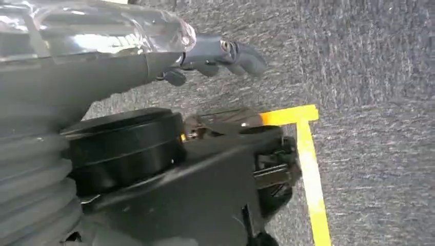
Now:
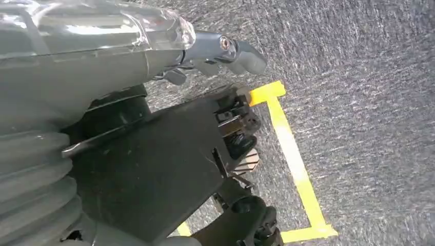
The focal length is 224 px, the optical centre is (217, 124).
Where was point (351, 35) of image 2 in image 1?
[402, 71]
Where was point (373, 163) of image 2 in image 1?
[401, 213]
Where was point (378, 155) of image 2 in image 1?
[409, 204]
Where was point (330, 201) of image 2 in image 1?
[344, 241]
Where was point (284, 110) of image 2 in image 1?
[313, 136]
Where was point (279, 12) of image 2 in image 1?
[328, 35]
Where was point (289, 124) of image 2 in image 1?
[315, 152]
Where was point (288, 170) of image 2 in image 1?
[304, 199]
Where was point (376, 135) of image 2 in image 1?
[411, 182]
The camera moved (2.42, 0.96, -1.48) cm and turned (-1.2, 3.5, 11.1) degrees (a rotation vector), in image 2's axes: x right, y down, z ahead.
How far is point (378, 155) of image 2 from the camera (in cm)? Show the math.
In image 1: (409, 204)
Lens distortion: small
Corrected for the turn = (409, 204) rotated by (1.2, -3.5, -11.1) degrees = (396, 160)
Parallax in x = 396 - 378 = 18 px
Pixels from centre = 396 - 217 = 179 px
Depth = (focal length * move right - pixels from centre * move ahead) / parallax = (224 * 2.42 - 179 * (-1.48)) / 18 = (542.08 - (-264.92)) / 18 = 807 / 18 = 44.8 cm
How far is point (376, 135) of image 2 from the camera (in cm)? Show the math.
In image 1: (411, 182)
Lens distortion: small
Corrected for the turn = (411, 182) rotated by (1.2, -3.5, -11.1) degrees = (394, 139)
Parallax in x = 394 - 376 = 18 px
Pixels from centre = 394 - 217 = 177 px
Depth = (focal length * move right - pixels from centre * move ahead) / parallax = (224 * 2.42 - 177 * (-1.48)) / 18 = (542.08 - (-261.96)) / 18 = 804.04 / 18 = 44.7 cm
